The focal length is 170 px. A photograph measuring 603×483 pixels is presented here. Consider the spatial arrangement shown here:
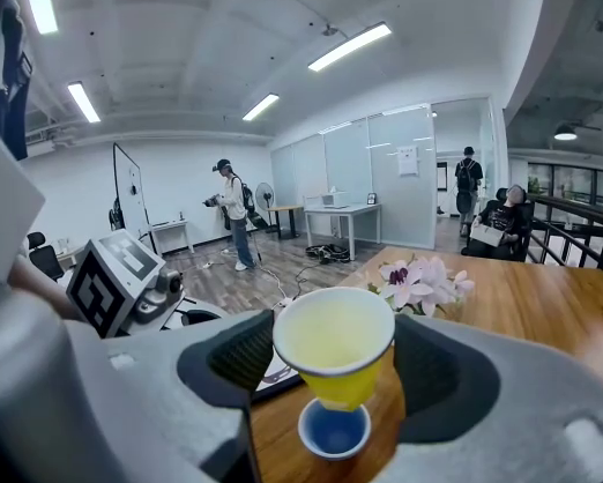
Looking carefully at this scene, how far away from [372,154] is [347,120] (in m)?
0.906

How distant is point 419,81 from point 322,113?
6.778ft

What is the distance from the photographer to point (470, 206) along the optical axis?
7.425 ft

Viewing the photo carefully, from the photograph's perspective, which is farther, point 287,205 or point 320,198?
point 287,205

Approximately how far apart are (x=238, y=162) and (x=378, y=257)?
4.963 m

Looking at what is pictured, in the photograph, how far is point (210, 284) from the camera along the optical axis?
94.07 inches

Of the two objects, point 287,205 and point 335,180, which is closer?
point 335,180

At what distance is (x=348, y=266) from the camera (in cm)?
242.9

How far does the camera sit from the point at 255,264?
9.698ft

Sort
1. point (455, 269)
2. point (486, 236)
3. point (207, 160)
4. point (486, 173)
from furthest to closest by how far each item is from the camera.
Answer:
1. point (207, 160)
2. point (486, 173)
3. point (486, 236)
4. point (455, 269)

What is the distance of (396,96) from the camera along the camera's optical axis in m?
2.048

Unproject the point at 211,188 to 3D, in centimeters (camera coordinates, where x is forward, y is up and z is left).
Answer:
(428.1, 132.3, 236.4)

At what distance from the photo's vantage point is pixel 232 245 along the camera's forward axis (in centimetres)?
418.5

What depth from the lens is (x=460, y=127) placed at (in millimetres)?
2474

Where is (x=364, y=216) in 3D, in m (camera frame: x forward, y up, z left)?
(3.124, 0.468, -1.189)

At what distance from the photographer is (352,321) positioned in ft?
0.331

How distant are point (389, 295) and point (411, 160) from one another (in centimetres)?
293.4

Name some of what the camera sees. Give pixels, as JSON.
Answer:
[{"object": "blue cup", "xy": [334, 430]}]
